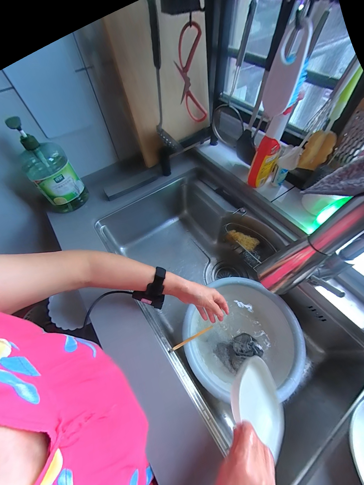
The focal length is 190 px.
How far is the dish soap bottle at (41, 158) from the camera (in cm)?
58.1
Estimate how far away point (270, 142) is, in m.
0.526
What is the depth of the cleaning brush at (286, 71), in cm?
25.3
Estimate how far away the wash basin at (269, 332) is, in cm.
55.8
